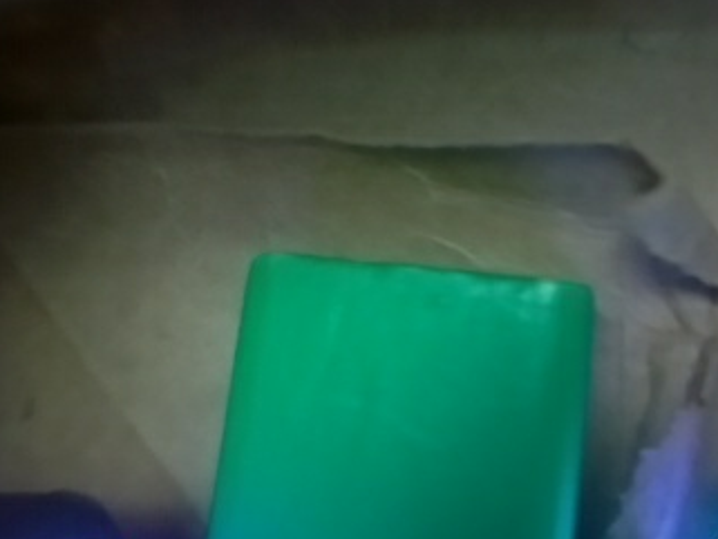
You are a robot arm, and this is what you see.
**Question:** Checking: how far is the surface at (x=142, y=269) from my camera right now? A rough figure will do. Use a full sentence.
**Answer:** The surface at (x=142, y=269) appears at a camera distance of 8 cm.

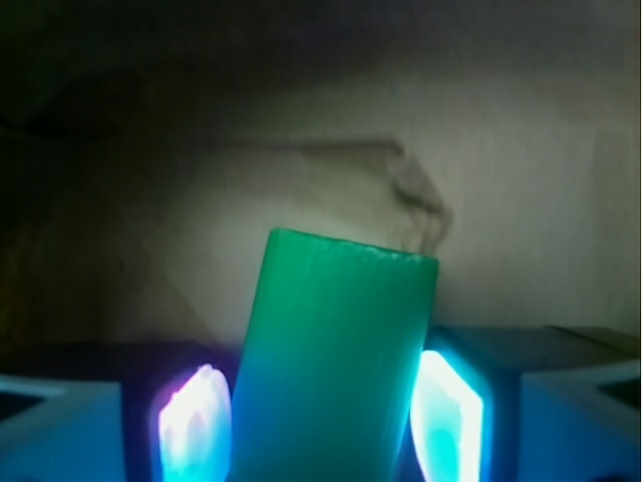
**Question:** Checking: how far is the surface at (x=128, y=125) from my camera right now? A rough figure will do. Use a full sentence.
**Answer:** The surface at (x=128, y=125) appears at a camera distance of 8 cm.

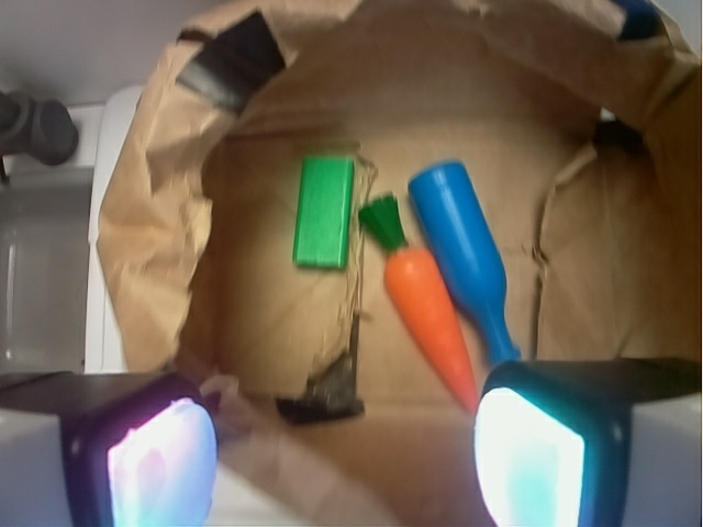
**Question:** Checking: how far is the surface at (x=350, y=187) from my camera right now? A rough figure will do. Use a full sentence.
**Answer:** The surface at (x=350, y=187) appears at a camera distance of 21 cm.

